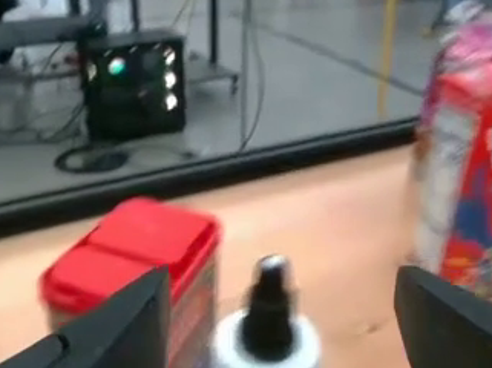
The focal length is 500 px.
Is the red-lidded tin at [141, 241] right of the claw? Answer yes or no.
no
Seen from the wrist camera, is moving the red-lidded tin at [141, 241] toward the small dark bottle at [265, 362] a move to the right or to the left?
right
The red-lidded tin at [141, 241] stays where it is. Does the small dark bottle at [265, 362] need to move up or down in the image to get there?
up
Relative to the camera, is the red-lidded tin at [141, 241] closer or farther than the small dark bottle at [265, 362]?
farther
